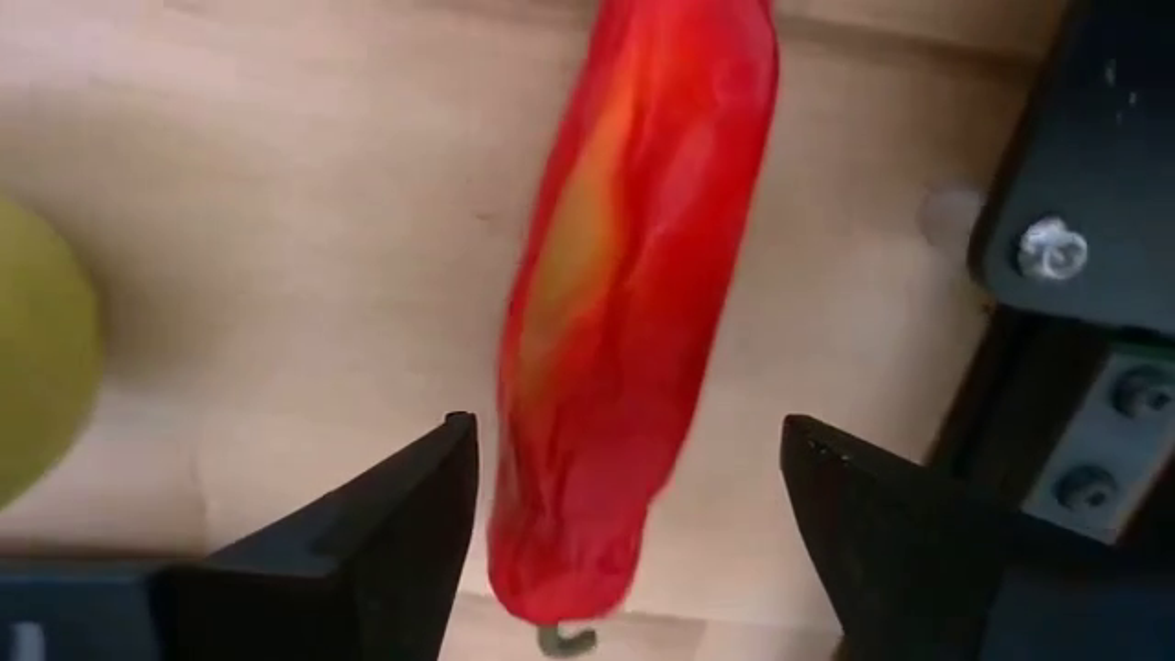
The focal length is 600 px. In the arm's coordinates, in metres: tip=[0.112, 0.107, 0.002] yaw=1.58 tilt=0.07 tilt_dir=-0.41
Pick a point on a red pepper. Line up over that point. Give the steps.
Red pepper: pixel (615, 311)
Going straight down, the gripper lands at: (639, 436)
Error right in the image ~ -0.006 m
Error up in the image ~ 0.028 m
Image right, in the arm's axes = (cos(yaw), sin(yaw)) = (cos(1.58), sin(1.58)) = (-0.009, 1.000)
Image up, in the arm's axes = (-sin(yaw), cos(yaw)) = (-1.000, -0.009)
Move = error right * image right + error up * image up = -0.006 * (-0.009, 1.000) + 0.028 * (-1.000, -0.009) = (-0.028, -0.006) m
Target = tip + move = (0.112, 0.107) + (-0.028, -0.006) = (0.084, 0.101) m
Length of the move = sqrt((-0.028)**2 + (-0.006)**2) = 0.029 m
Already lined up (within 0.02 m)? 0.029 >= 0.02, so no
